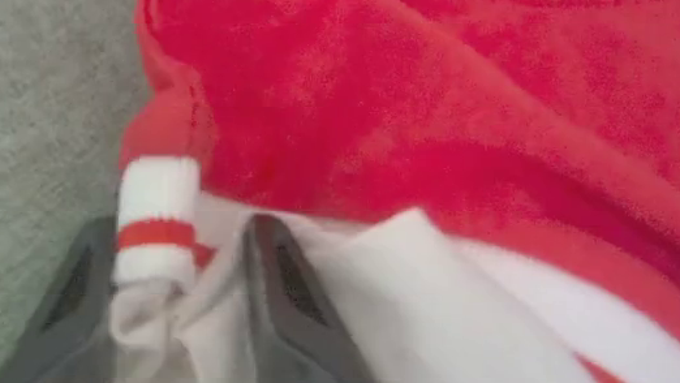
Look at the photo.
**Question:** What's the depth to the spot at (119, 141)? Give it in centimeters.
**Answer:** I'd say 10 cm.

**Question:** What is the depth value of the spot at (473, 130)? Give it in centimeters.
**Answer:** It's 11 cm away.

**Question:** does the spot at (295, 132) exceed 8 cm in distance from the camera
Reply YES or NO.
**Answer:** YES

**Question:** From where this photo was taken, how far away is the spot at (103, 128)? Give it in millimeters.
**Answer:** About 100 mm from the camera.

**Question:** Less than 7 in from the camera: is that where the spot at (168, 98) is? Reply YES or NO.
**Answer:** YES

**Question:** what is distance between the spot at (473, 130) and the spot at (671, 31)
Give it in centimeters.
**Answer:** roughly 5 cm

